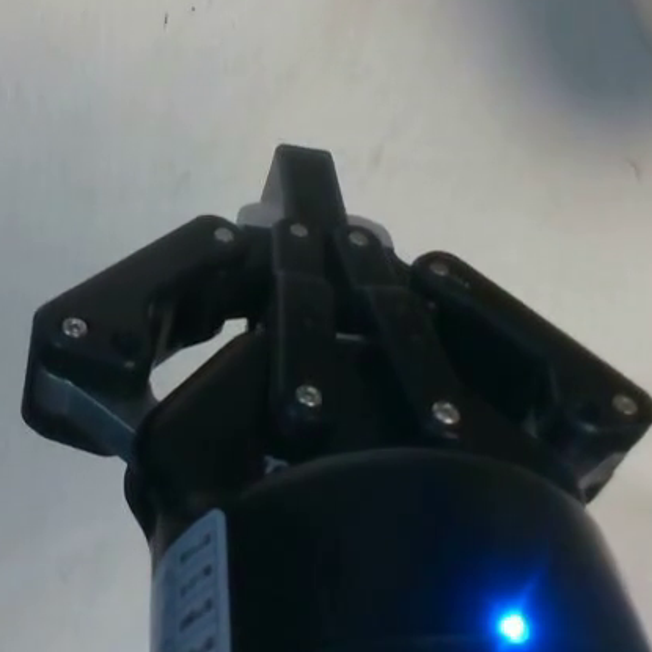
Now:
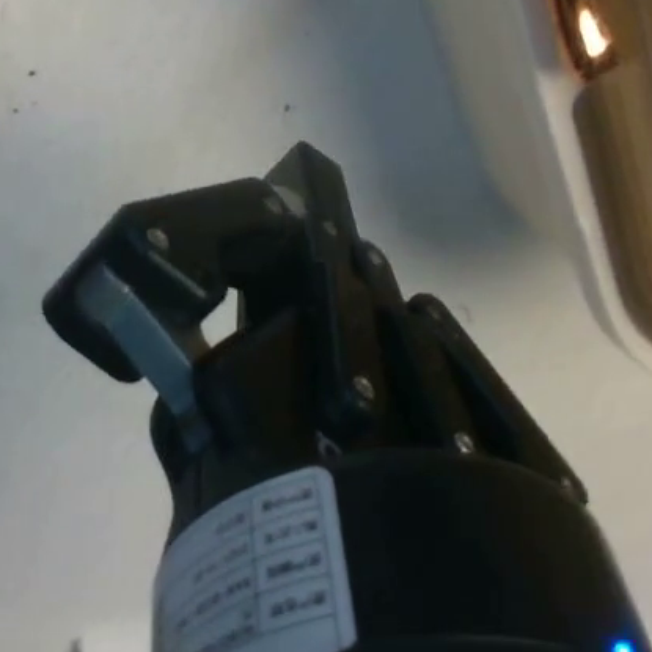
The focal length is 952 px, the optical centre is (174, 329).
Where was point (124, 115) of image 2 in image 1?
[288, 4]
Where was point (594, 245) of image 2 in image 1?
out of view
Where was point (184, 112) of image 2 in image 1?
out of view
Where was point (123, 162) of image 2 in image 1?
[289, 48]
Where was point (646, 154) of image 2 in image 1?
out of view
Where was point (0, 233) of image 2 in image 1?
[184, 120]
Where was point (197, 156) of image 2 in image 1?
[356, 36]
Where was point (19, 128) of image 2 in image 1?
[196, 25]
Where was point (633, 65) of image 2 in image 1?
out of view
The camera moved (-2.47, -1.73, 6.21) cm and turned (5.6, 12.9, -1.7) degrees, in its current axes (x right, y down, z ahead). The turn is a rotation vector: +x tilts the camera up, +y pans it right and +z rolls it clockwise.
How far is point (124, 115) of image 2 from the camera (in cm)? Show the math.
In image 1: (288, 4)
Lens distortion: small
Corrected for the turn = (288, 4) rotated by (-5.6, -12.9, 1.7) degrees = (80, 106)
Shift in x = 80 - 124 = -44 px
Pixels from centre = 80 - 174 = -94 px
Depth = (focal length * move right - pixels from centre * move ahead) / shift = (952 * (-2.47) - (-94) * 6.21) / (-44) = (-2351.44 - (-583.74)) / (-44) = -1767.7 / (-44) = 40.2 cm
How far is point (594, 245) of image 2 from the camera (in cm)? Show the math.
In image 1: out of view, so can't triangulate
Estimated depth ~ 30.4 cm
